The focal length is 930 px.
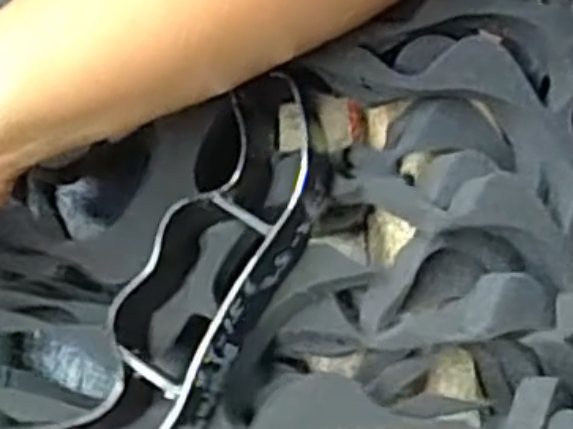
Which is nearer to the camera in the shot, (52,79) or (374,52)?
(52,79)

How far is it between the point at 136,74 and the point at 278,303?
0.405 ft

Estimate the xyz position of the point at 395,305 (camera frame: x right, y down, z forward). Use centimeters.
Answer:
(4.7, 3.9, 40.2)

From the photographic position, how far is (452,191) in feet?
1.268

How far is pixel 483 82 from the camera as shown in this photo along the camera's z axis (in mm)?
402

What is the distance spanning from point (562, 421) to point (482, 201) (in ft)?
0.298

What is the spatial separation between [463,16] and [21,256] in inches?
9.34

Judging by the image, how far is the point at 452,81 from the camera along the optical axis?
39.9cm

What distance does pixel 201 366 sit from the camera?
0.381 m

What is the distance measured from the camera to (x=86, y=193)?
0.508 metres

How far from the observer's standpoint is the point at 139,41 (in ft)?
1.089

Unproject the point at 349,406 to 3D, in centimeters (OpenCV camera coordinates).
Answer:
(2.5, 7.7, 38.0)

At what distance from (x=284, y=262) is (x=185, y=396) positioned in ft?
0.228

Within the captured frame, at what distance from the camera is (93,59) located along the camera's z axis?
1.093ft

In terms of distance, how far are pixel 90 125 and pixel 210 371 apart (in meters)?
0.113

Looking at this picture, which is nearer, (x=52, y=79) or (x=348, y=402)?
(x=52, y=79)

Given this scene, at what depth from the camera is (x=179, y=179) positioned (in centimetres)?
42.4

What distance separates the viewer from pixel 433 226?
0.377m

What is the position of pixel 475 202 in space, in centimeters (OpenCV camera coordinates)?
(7.7, -0.5, 38.0)

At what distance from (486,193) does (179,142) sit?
0.138 metres
